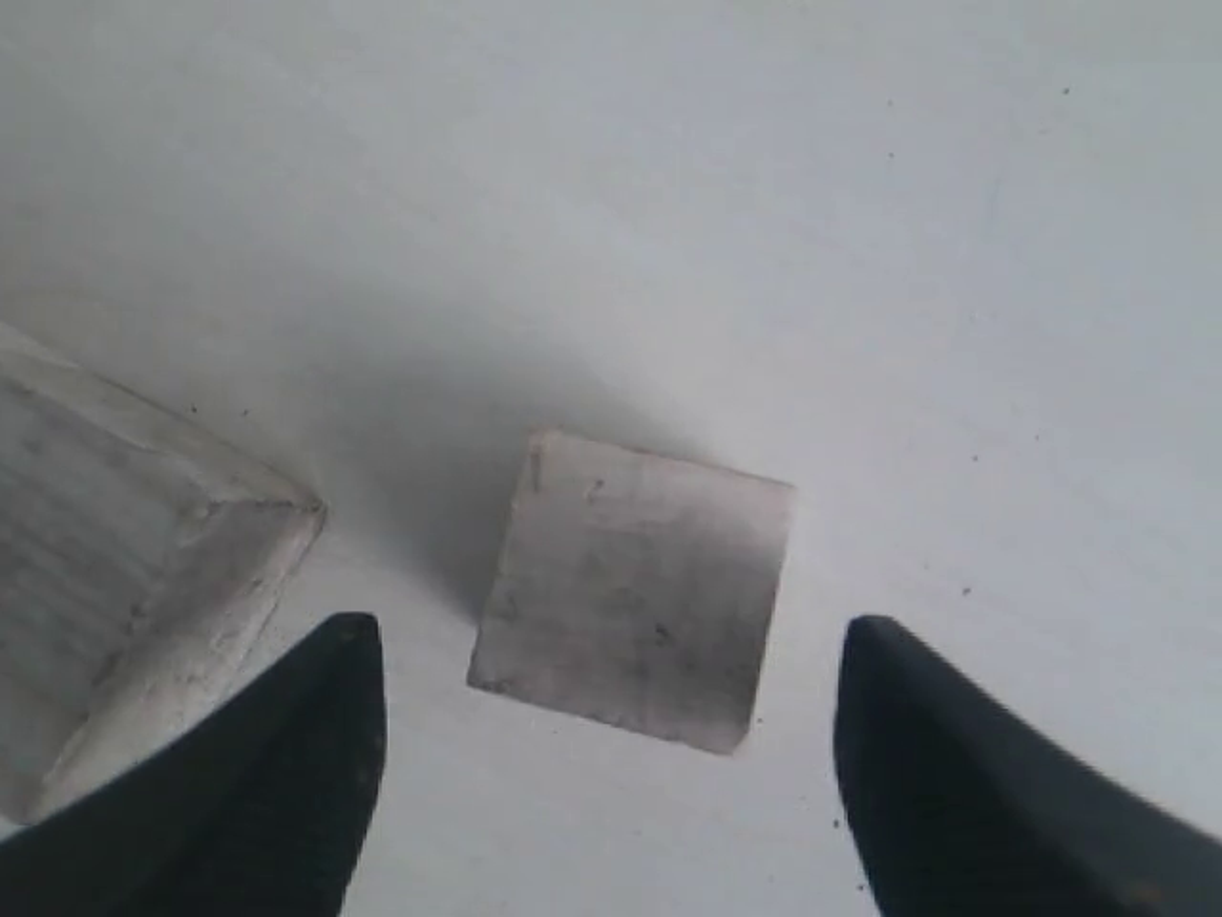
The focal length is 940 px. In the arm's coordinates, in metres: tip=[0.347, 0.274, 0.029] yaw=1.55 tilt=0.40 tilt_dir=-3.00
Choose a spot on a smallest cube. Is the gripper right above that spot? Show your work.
Smallest cube: at (638, 574)
Going straight down, the gripper lands at: (622, 665)
Offset right in the picture ≈ 0.002 m
Offset up in the picture ≈ 0.013 m
Picture right, in the arm's axes = (cos(yaw), sin(yaw)) = (cos(1.55), sin(1.55)) = (0.021, 1.000)
Picture up, in the arm's axes = (-sin(yaw), cos(yaw)) = (-1.000, 0.021)
Move = offset right × picture right + offset up × picture up = 0.002 × (0.021, 1.000) + 0.013 × (-1.000, 0.021) = (-0.013, 0.002) m
Goal = tip + move = (0.347, 0.274) + (-0.013, 0.002) = (0.334, 0.276) m
Distance to move = √((-0.013)² + 0.002²) = 0.013 m
Lined up (within 0.02 m)? 0.013 < 0.02, so yes
